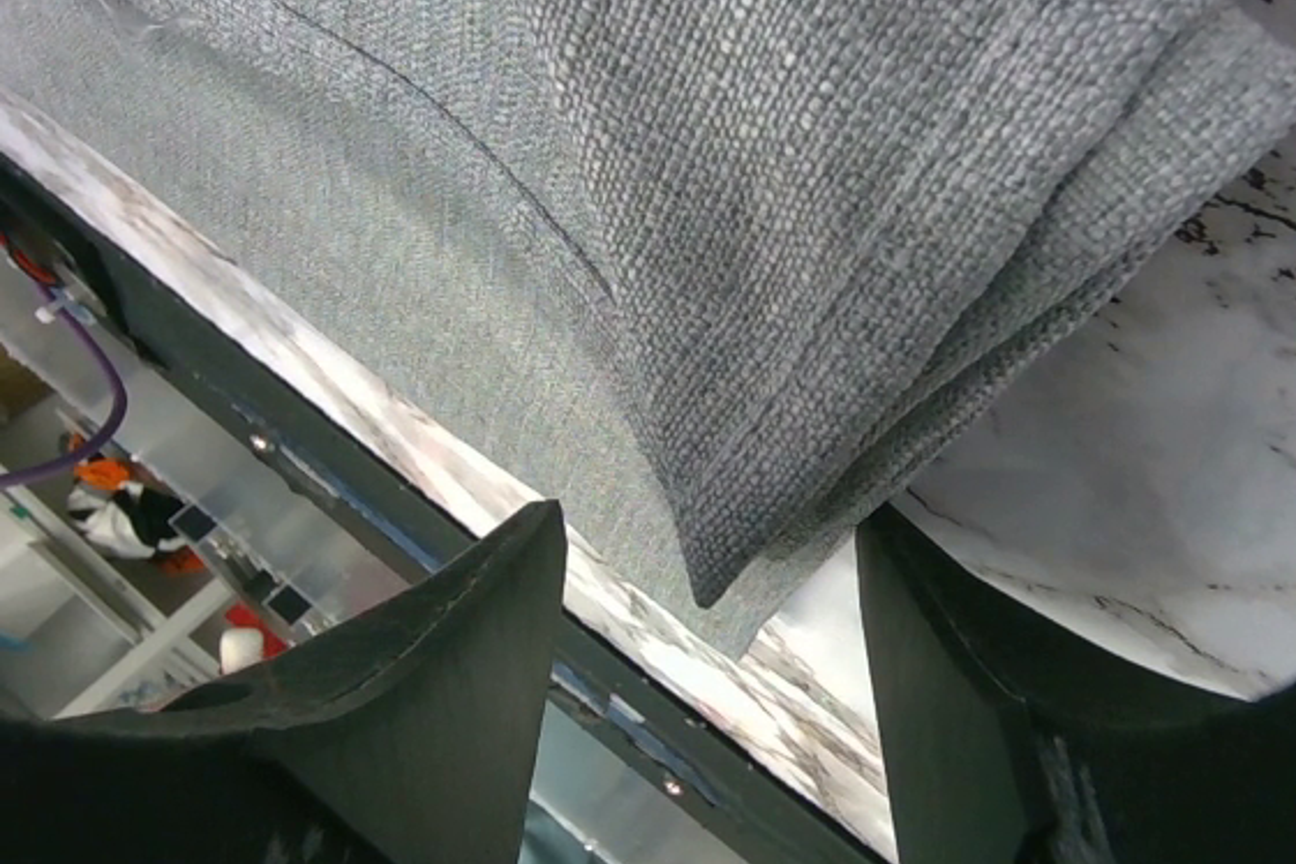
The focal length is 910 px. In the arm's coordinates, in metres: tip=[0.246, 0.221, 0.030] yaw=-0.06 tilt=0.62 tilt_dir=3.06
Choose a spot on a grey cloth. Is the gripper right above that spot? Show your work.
Grey cloth: at (772, 142)
Where the gripper would land: (768, 451)
Error right in the image ≈ 0.011 m
Error up in the image ≈ 0.076 m
Image right, in the arm's axes = (cos(yaw), sin(yaw)) = (cos(-0.06), sin(-0.06)) = (0.998, -0.060)
Image up, in the arm's axes = (-sin(yaw), cos(yaw)) = (0.060, 0.998)
Move = error right * image right + error up * image up = 0.011 * (0.998, -0.060) + 0.076 * (0.060, 0.998) = (0.016, 0.075) m
New position = tip + move = (0.246, 0.221) + (0.016, 0.075) = (0.262, 0.296) m
Length of the move = sqrt(0.016^2 + 0.075^2) = 0.077 m
Lined up (within 0.02 m)? 0.077 >= 0.02, so no
